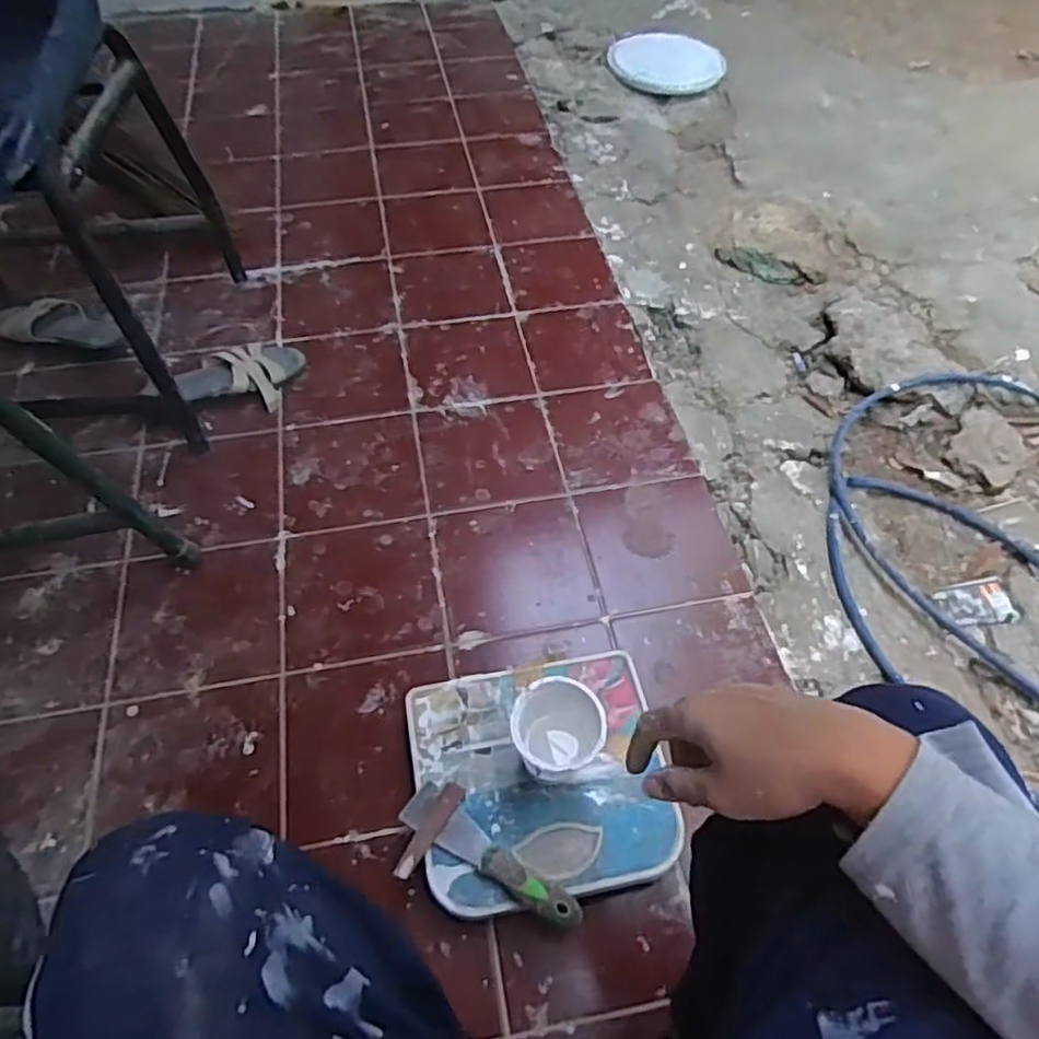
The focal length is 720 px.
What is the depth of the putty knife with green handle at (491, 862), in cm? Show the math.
Edge pixels: (398, 863), (582, 919)
Actual size ≈ 18.9 cm
Size in the image = √((582 - 398)² + (919 - 863)²) = 192 px
Distance from the camera = focal length × actual size / size in the image = 720 × 18.9 / 192 = 70.9 cm
